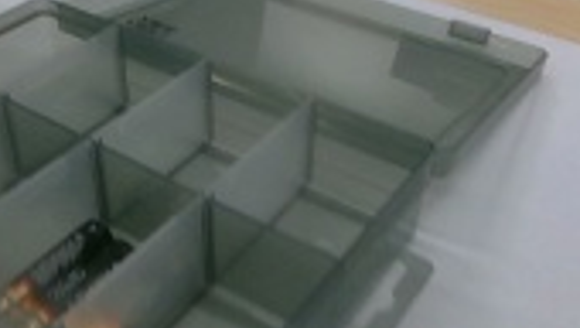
delta depth the surface at (x=121, y=70) vs the surface at (x=32, y=210) (centimetres)? Round it.
About 9 centimeters.

Which is nearest the camera out of the surface at (x=319, y=87) and the surface at (x=312, y=5)?
The surface at (x=319, y=87).

Can you tell how far the surface at (x=247, y=111) is from the camera (centimetres)? Round it.
About 29 centimeters.

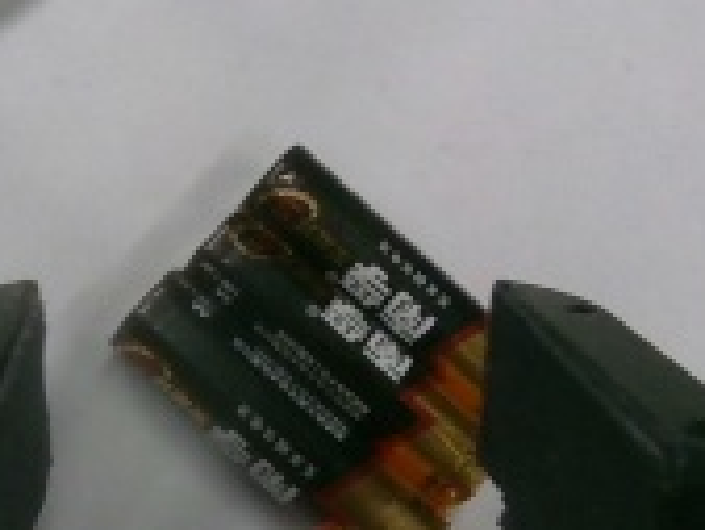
delta depth the surface at (x=419, y=456) vs the surface at (x=652, y=381) (centimetres)? Round it.
About 4 centimeters.

Which is nearest the camera out of the surface at (x=298, y=169) and the surface at (x=323, y=60)?
The surface at (x=298, y=169).

Can you tell how far the surface at (x=27, y=369) is from the camera (centimetres)? Round it.
About 8 centimeters.

